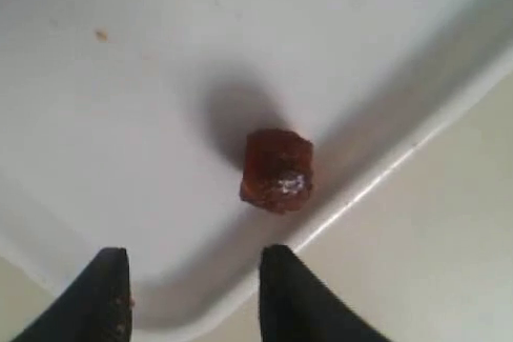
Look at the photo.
Determine if the end effector, advanced 0.026 m along its pointing direction, would still be short of the tray located at (69, 68). Answer in JSON.
Answer: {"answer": true}
Sighting down the gripper, is the tray located at (69, 68) within 0.023 m of that line? Answer in JSON.
Answer: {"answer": false}
